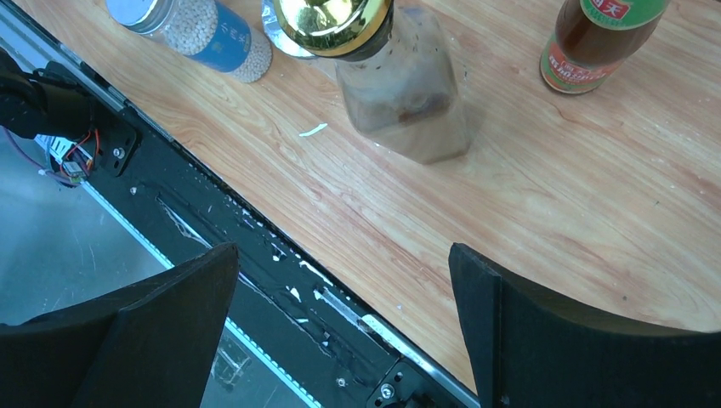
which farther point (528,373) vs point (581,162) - Point (581,162)
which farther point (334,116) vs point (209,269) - Point (334,116)
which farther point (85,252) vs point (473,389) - Point (85,252)
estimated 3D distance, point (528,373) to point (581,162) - 0.28 m
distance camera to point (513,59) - 0.32 m
